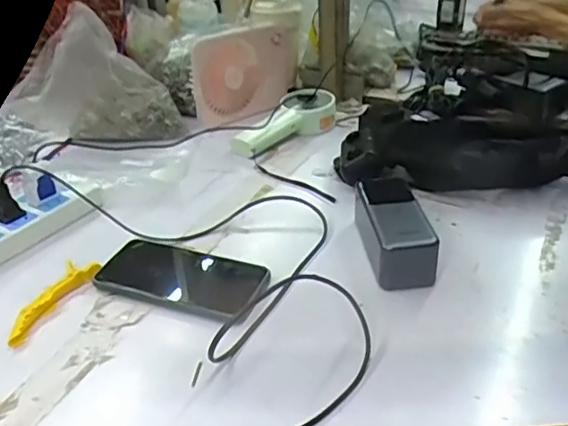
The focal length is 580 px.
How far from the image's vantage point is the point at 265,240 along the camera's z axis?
2.062 feet

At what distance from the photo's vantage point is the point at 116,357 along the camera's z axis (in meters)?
0.482

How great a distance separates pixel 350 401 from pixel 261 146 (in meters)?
0.415

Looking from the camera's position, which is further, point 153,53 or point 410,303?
point 153,53

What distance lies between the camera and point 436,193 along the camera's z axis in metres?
0.678

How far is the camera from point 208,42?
0.797 m

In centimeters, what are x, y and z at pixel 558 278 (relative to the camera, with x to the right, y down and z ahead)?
(25.6, 6.1, 54.0)

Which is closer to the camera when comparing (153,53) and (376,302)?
(376,302)

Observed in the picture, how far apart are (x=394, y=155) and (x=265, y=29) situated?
309 millimetres

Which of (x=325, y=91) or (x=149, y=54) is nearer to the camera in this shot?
(x=325, y=91)

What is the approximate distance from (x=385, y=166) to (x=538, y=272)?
0.707ft

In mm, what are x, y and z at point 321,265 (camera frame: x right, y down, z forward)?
(38, 53, 591)

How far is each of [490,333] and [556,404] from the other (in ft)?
0.263

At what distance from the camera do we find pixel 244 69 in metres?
0.865

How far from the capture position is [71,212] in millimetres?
601

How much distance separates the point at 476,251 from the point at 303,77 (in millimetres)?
489

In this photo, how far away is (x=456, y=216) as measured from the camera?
2.085 feet

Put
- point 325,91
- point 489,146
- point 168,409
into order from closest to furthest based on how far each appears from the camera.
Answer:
point 168,409
point 489,146
point 325,91

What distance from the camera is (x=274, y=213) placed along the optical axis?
645mm

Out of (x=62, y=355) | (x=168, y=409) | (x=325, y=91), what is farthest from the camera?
(x=325, y=91)

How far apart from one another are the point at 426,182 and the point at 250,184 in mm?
212

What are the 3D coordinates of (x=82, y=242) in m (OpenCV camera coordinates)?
(-0.207, 0.030, 0.595)

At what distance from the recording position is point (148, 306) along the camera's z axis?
1.731 ft
